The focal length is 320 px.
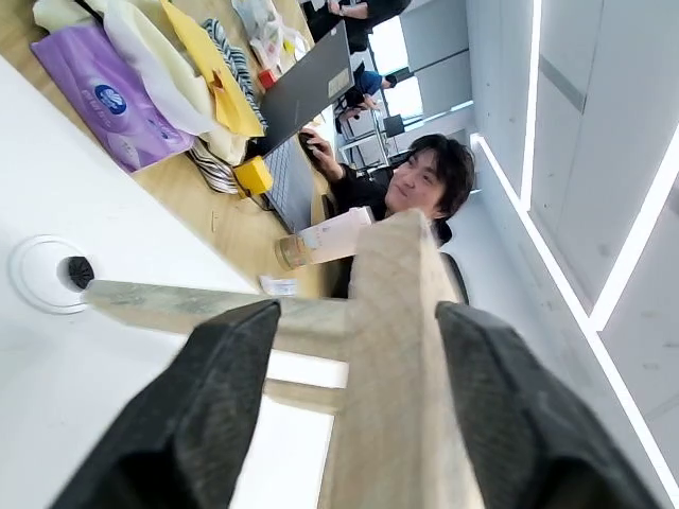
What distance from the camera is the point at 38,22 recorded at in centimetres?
26.2

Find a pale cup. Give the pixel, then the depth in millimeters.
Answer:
[323, 240], 578 millimeters

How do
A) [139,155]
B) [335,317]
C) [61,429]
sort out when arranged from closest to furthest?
1. [335,317]
2. [61,429]
3. [139,155]

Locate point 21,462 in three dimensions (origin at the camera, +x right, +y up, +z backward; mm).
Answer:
(-195, -110, -186)

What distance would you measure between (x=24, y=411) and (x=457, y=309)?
10.43 inches

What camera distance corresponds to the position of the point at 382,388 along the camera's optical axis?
8.9 cm

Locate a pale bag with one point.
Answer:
(159, 63)

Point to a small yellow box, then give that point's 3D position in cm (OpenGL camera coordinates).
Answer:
(253, 175), at (-14.8, 15.9, -49.7)

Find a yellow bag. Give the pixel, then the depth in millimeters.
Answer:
(213,63), 413 millimeters

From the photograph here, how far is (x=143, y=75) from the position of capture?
29.9 centimetres

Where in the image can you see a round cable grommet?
(49, 274)

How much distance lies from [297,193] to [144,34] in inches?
17.69

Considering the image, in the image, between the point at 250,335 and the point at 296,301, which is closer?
the point at 250,335

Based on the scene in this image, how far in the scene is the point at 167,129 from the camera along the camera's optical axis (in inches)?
12.75

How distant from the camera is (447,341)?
0.09m

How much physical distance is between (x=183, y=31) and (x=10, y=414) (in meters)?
0.41

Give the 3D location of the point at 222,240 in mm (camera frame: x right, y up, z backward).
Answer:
(-173, 52, -439)

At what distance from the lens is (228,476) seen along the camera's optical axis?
0.218 feet

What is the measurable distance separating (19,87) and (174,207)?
155 millimetres

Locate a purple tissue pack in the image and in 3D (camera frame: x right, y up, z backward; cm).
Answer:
[101,101], at (-21.7, 15.5, -28.1)

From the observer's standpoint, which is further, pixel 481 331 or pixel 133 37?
pixel 133 37

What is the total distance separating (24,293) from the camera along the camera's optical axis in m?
0.21

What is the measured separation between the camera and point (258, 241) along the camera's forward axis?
53.2 cm
